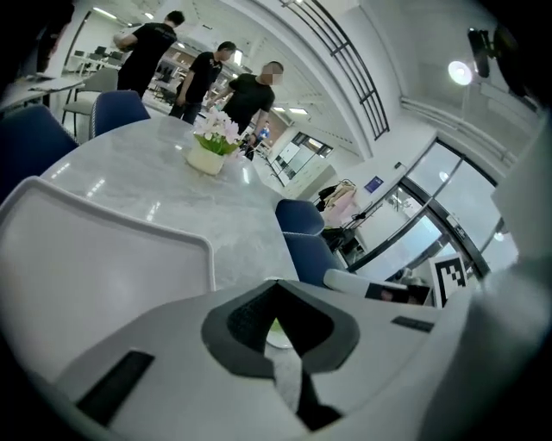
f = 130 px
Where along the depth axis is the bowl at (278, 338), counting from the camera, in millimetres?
204 millimetres
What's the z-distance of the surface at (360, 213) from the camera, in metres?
2.812 metres
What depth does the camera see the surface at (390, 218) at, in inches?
101.5 inches
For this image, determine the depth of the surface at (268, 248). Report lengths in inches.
14.5 inches
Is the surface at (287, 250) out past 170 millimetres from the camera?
Yes
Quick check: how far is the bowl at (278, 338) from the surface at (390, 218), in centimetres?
367.2 centimetres
